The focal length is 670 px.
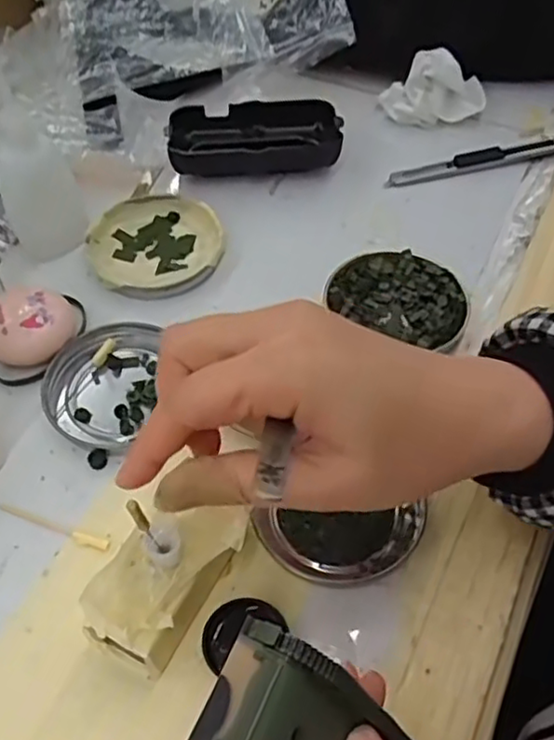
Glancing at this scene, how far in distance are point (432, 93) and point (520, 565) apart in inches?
13.13

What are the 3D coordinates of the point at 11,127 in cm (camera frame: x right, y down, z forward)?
(-13.9, -12.4, 36.6)

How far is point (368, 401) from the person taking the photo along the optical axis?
214 millimetres

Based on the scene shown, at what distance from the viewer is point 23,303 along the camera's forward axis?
14.16 inches

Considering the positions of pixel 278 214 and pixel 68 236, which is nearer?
pixel 68 236

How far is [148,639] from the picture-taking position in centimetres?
24.3

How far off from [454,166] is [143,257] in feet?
0.706

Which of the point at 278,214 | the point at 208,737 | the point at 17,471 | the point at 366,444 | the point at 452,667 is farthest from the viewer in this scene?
the point at 278,214

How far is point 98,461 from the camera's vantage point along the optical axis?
0.324m

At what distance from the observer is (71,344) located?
0.364 meters

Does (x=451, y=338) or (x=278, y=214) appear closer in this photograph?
(x=451, y=338)

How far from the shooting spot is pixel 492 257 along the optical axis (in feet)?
1.372

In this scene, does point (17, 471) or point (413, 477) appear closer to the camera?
point (413, 477)

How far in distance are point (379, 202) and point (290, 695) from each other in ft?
1.108

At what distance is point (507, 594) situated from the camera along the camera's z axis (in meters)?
0.285

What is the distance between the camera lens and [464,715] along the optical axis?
254 mm

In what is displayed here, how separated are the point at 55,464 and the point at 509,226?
309mm

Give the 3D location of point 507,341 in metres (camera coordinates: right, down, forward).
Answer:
(0.096, -0.011, 0.284)

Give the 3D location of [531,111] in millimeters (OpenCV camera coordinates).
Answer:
(180, -180, 504)

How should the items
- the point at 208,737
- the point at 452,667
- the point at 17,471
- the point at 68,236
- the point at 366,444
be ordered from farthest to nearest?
1. the point at 68,236
2. the point at 17,471
3. the point at 452,667
4. the point at 366,444
5. the point at 208,737

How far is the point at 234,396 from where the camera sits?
0.217m

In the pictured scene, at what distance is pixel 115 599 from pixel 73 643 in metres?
0.044

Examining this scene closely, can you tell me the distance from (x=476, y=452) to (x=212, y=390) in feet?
0.307
